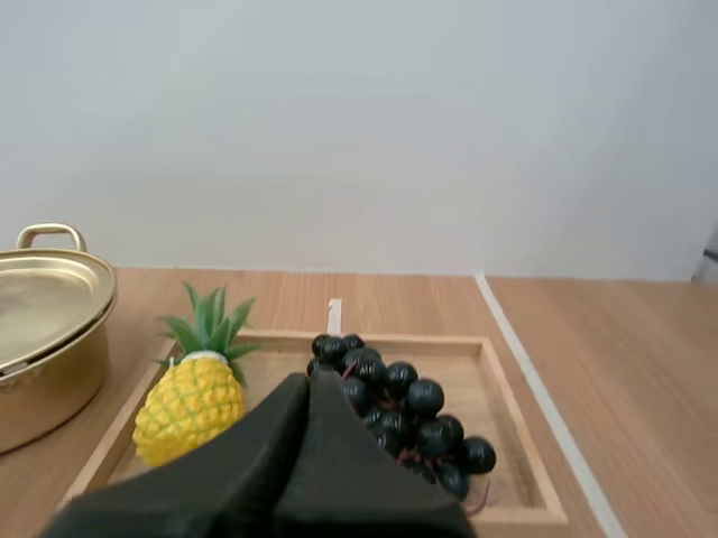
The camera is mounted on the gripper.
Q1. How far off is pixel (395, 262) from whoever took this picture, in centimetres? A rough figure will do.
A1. 49 centimetres

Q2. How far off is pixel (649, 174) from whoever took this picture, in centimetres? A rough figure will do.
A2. 45 centimetres

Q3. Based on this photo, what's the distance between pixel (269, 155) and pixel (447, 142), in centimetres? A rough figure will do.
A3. 18 centimetres

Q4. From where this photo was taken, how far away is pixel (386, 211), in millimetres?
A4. 466 millimetres

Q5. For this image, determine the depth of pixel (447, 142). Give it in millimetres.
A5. 434 millimetres

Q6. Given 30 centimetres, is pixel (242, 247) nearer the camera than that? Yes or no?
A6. no

